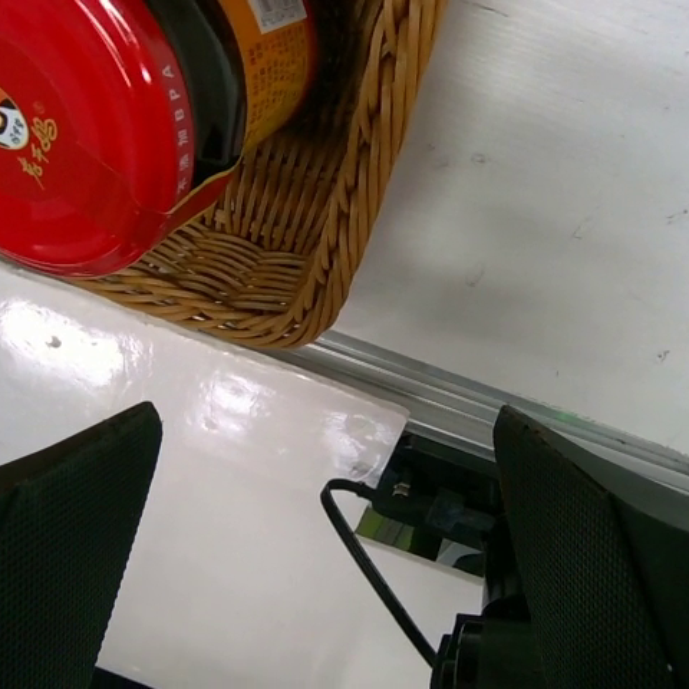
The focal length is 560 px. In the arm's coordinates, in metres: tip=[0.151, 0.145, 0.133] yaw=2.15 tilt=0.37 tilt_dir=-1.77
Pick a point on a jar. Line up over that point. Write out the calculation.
Jar: pixel (72, 128)
Going straight down, the gripper lands at: (410, 228)
Error right in the picture ≈ -0.039 m
Error up in the picture ≈ 0.076 m
Picture right, in the arm's axes = (cos(yaw), sin(yaw)) = (cos(2.15), sin(2.15)) = (-0.547, 0.837)
Picture up, in the arm's axes = (-sin(yaw), cos(yaw)) = (-0.837, -0.547)
Move = error right × picture right + error up × picture up = -0.039 × (-0.547, 0.837) + 0.076 × (-0.837, -0.547) = (-0.042, -0.074) m
Goal = tip + move = (0.151, 0.145) + (-0.042, -0.074) = (0.109, 0.071) m
Length of the move = √((-0.042)² + (-0.074)²) = 0.085 m
Already lined up (within 0.02 m)? 0.085 ≥ 0.02, so no
